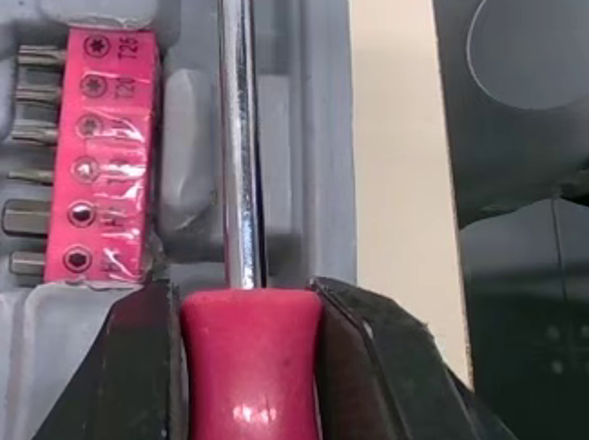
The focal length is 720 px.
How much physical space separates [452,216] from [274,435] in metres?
0.082

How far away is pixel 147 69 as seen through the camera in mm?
124

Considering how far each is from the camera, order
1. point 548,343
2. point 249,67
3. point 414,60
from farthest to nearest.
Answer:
point 548,343, point 414,60, point 249,67

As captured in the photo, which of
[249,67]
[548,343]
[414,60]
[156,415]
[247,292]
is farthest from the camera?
[548,343]

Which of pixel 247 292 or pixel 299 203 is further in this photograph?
pixel 299 203

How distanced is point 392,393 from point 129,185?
6.4 centimetres

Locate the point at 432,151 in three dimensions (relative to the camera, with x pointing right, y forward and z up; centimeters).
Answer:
(2.7, 15.2, 1.4)

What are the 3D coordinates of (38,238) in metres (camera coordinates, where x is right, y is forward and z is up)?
(-0.043, 0.117, -0.003)

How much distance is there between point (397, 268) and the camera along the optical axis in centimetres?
14.3

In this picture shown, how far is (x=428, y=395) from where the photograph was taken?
0.070 meters

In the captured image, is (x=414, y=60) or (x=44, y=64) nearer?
(x=44, y=64)

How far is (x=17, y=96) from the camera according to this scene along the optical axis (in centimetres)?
12.2

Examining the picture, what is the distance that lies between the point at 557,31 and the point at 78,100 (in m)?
0.174

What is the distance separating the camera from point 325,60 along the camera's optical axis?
13.1cm

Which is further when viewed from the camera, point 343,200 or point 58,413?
point 343,200

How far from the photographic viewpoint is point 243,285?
102 mm

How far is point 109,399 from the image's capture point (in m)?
0.067

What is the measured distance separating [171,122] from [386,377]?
0.069 metres

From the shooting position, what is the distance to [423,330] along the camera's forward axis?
80 millimetres

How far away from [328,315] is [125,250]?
4.2cm

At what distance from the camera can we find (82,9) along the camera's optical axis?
12.3cm

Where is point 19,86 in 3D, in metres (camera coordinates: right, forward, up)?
(-0.049, 0.123, 0.024)

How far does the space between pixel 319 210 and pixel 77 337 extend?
0.148ft
